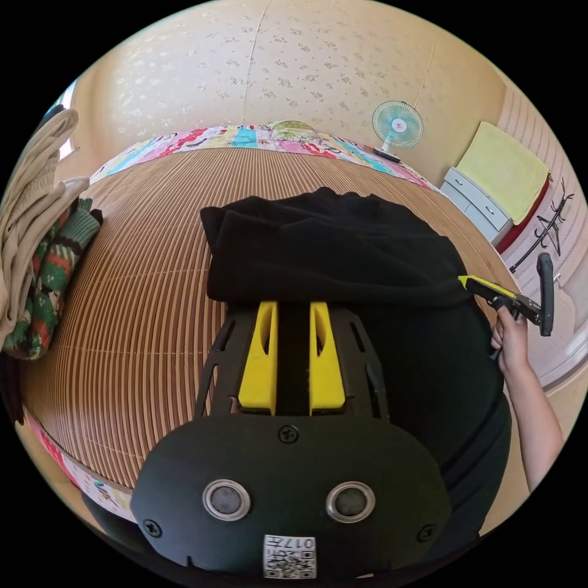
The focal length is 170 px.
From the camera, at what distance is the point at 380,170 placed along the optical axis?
2.254ft

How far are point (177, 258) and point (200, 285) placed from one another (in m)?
0.064

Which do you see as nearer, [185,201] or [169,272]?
[169,272]

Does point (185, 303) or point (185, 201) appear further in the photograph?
point (185, 201)

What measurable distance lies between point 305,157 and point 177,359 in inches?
29.98

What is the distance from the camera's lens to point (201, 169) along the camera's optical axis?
36.7 cm

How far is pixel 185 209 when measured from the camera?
0.853 ft

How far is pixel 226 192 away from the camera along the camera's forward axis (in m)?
0.311

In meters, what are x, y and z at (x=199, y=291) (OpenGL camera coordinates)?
(-0.114, 0.009, -0.184)

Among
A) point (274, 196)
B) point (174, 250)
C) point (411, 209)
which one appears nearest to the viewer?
point (174, 250)

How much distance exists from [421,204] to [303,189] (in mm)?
536

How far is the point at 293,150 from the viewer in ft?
1.940

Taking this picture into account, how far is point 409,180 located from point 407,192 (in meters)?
0.326

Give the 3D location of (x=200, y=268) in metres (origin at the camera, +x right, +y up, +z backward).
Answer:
(-0.124, 0.040, -0.200)

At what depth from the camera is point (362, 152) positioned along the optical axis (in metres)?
0.922

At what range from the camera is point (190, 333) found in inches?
6.19

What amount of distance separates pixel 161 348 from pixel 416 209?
2.530 ft

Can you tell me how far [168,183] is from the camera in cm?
31.1

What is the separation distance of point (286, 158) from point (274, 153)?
0.084 metres

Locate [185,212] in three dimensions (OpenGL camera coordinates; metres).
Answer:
(-0.206, 0.162, -0.256)

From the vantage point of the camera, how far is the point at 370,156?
892 mm

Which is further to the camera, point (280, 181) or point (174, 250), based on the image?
point (280, 181)

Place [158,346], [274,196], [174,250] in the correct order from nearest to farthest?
[158,346], [174,250], [274,196]
